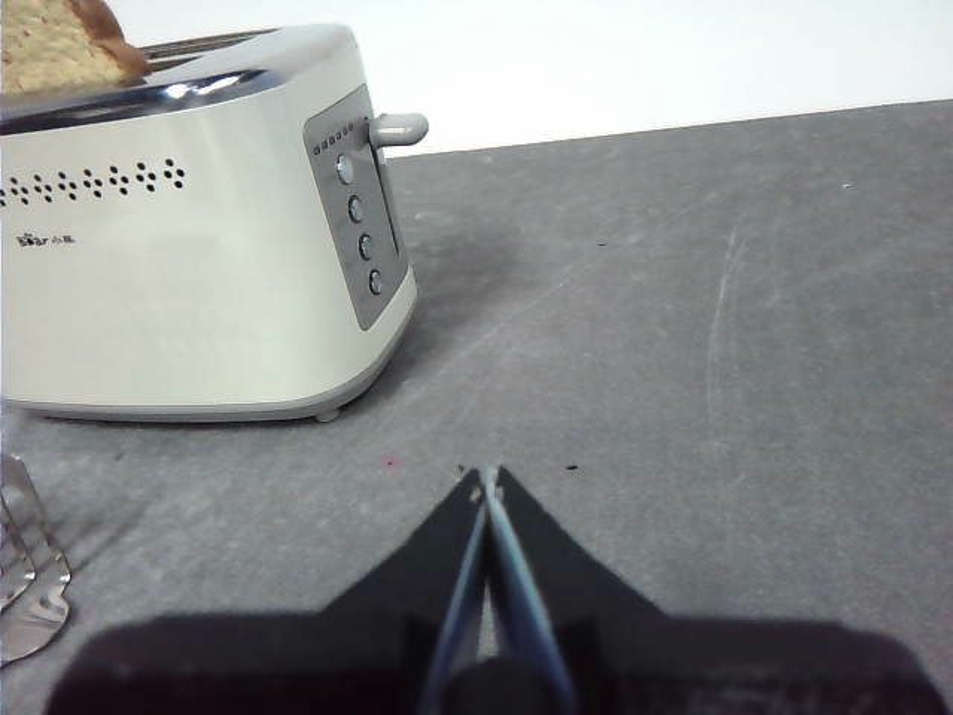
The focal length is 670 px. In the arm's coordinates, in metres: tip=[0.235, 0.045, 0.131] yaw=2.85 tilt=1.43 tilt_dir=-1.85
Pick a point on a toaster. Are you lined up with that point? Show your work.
Toaster: pixel (206, 268)
Where the gripper would land if lowered straight down: below the picture
Offset right in the picture ≈ -0.132 m
Offset up in the picture ≈ 0.197 m
Picture right, in the arm's axes = (cos(yaw), sin(yaw)) = (cos(2.85), sin(2.85)) = (-0.958, 0.287)
Picture up, in the arm's axes = (-sin(yaw), cos(yaw)) = (-0.287, -0.958)
Move = offset right · picture right + offset up · picture up = -0.132 · (-0.958, 0.287) + 0.197 · (-0.287, -0.958) = (0.070, -0.227) m
Goal = tip + move = (0.235, 0.045) + (0.070, -0.227) = (0.305, -0.182) m
Distance to move = √(0.070² + (-0.227)²) = 0.238 m
Lined up (within 0.02 m)? 0.238 ≥ 0.02, so no
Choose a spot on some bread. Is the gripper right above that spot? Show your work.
Bread: pixel (61, 43)
Where the gripper would land if lowered straight down: below the picture
Offset right in the picture ≈ -0.181 m
Offset up in the picture ≈ 0.233 m
Picture right, in the arm's axes = (cos(yaw), sin(yaw)) = (cos(2.85), sin(2.85)) = (-0.958, 0.287)
Picture up, in the arm's axes = (-sin(yaw), cos(yaw)) = (-0.287, -0.958)
Move = offset right · picture right + offset up · picture up = -0.181 · (-0.958, 0.287) + 0.233 · (-0.287, -0.958) = (0.107, -0.275) m
Goal = tip + move = (0.235, 0.045) + (0.107, -0.275) = (0.342, -0.230) m
Distance to move = √(0.107² + (-0.275)²) = 0.295 m
Lined up (within 0.02 m)? 0.295 ≥ 0.02, so no
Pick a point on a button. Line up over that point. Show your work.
Button: pixel (346, 167)
Where the gripper would land if lowered straight down: below the picture
Offset right in the picture ≈ -0.069 m
Offset up in the picture ≈ 0.245 m
Picture right, in the arm's axes = (cos(yaw), sin(yaw)) = (cos(2.85), sin(2.85)) = (-0.958, 0.287)
Picture up, in the arm's axes = (-sin(yaw), cos(yaw)) = (-0.287, -0.958)
Move = offset right · picture right + offset up · picture up = -0.069 · (-0.958, 0.287) + 0.245 · (-0.287, -0.958) = (-0.004, -0.255) m
Goal = tip + move = (0.235, 0.045) + (-0.004, -0.255) = (0.231, -0.210) m
Distance to move = √((-0.004)² + (-0.255)²) = 0.255 m
Lined up before the move (within 0.02 m)? 0.255 ≥ 0.02, so no
